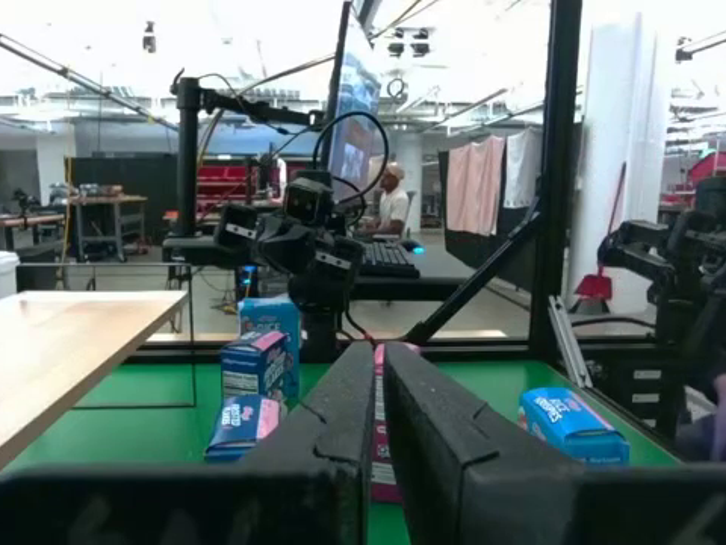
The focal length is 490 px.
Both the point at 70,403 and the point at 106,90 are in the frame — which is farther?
the point at 106,90

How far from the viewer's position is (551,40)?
2.376ft

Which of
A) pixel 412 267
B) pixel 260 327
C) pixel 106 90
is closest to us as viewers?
pixel 260 327

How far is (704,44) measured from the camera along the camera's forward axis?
3772 millimetres

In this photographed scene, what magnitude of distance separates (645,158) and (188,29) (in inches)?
157.07

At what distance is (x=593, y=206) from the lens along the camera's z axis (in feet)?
13.20

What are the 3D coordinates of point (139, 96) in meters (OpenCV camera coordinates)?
(-2.083, -1.641, 4.435)

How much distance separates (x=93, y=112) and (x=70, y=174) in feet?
2.06

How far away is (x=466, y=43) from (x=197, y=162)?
13.022 feet

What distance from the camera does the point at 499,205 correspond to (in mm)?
5589

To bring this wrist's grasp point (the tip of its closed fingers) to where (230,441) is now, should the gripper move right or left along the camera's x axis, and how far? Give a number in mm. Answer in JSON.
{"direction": "left", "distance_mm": 80}

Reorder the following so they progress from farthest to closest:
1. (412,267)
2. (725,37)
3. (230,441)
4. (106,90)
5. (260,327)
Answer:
(106,90) → (725,37) → (412,267) → (260,327) → (230,441)

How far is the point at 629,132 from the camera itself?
12.344 ft

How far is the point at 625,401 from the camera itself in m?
0.81

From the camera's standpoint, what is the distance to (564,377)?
723 millimetres

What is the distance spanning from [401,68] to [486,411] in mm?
4826

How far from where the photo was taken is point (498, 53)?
452.6cm

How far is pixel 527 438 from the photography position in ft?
0.21

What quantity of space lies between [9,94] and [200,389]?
5.01m

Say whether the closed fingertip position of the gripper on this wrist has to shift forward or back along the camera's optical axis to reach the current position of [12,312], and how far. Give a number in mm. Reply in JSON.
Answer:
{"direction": "forward", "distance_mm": 347}

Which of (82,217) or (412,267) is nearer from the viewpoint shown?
(412,267)

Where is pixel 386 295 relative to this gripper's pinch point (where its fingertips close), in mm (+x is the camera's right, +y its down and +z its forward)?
(49, 36, 1061)

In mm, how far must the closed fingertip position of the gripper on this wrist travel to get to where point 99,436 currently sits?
519

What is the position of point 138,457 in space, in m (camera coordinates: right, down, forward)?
(-0.225, 0.185, 0.472)

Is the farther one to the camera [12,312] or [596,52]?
[596,52]

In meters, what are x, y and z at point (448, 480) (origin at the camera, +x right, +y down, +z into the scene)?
(0.011, 0.026, 0.062)

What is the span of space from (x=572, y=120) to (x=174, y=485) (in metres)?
0.81
